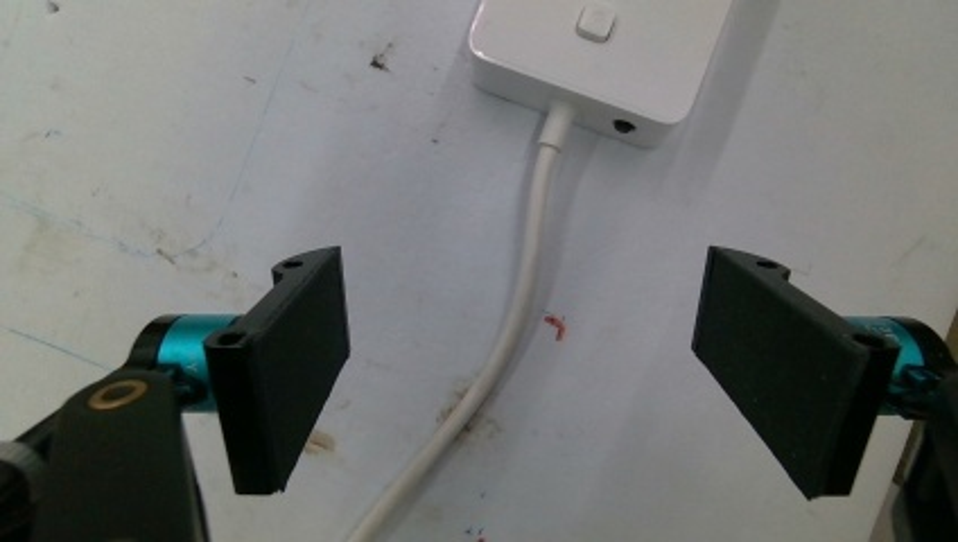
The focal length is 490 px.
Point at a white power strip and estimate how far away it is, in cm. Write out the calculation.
Location: (606, 55)
Edges: (475, 73), (703, 73)
Size in pixels = 703 - 475 = 228 px
Physical size: about 8.4 cm
Distance = focal length * physical size / size in pixels = 490 * 8.4 / 228 = 18.1 cm
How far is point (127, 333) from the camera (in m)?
0.214
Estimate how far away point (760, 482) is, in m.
0.195
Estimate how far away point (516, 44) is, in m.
0.179
